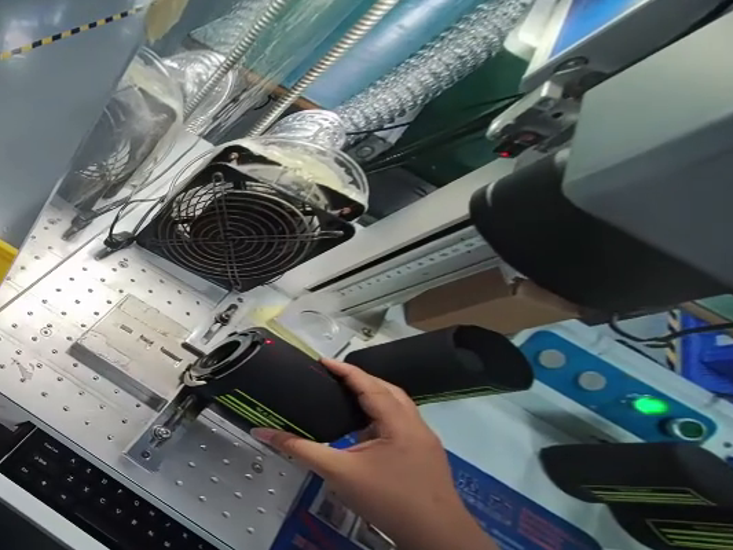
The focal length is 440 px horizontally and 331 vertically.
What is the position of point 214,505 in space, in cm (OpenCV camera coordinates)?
(-7.9, 25.6, 39.2)

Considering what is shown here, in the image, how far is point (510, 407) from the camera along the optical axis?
79.5 cm

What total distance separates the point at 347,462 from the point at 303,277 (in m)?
0.342

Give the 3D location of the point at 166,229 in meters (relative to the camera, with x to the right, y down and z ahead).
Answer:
(-0.159, -0.079, 0.514)

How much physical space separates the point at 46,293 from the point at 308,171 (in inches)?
10.94

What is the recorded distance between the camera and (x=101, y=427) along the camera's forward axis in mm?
352

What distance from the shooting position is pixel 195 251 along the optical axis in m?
0.530

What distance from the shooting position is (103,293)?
44.2 centimetres

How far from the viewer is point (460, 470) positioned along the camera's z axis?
66.5 cm

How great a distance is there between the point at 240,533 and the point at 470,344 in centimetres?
33.9

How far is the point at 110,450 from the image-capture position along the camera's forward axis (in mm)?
345

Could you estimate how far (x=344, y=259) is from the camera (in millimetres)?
683

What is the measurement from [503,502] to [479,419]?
118 millimetres

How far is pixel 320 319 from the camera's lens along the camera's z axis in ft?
2.109

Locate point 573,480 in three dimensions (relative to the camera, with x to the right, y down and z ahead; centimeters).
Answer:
(21.4, 31.5, 77.3)

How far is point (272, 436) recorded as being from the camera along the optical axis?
40.1cm
